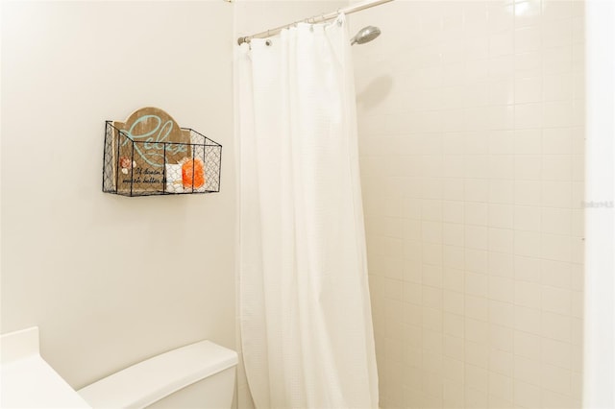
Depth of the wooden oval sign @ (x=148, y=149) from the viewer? Approximately 175.2 cm.
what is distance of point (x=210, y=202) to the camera Approximately 200.8 cm.
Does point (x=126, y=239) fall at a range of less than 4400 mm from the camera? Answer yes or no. Yes.
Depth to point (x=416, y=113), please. Approximately 238.1 cm.
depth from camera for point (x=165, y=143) Approximately 177.7 cm.
